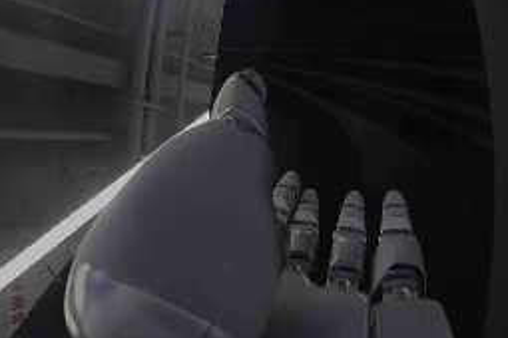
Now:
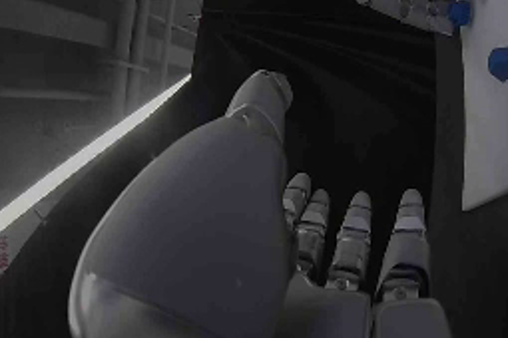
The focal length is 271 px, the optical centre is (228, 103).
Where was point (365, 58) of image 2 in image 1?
[393, 95]
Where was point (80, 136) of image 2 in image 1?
[97, 176]
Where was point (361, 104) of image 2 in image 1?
[391, 146]
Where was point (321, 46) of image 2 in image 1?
[346, 85]
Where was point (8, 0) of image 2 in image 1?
[22, 42]
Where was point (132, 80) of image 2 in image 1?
[148, 119]
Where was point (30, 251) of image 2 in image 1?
[44, 308]
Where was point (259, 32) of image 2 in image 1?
[280, 72]
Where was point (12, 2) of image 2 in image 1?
[26, 44]
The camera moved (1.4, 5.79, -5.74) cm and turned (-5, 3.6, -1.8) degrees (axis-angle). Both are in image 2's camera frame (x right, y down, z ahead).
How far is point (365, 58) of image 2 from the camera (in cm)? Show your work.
Same point in image 1: (393, 95)
Lens distortion: too large to triangulate
Estimated depth ≈ 98.1 cm
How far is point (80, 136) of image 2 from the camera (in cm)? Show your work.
Same point in image 1: (97, 176)
Lens distortion: too large to triangulate
Estimated depth ≈ 244.1 cm
